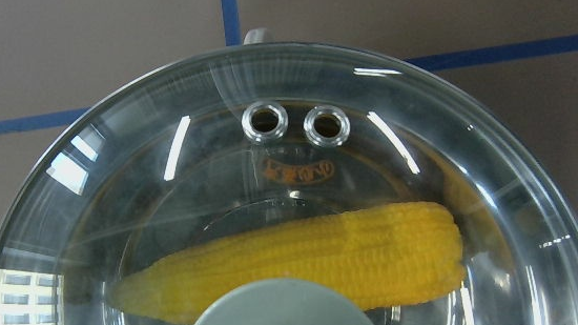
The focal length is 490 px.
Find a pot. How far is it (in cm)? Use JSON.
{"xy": [231, 141], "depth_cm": 23.7}
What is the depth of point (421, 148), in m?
0.22
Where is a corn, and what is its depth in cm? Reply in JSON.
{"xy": [387, 256], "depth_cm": 22.5}
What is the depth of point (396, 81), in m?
0.20
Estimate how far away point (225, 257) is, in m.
0.24
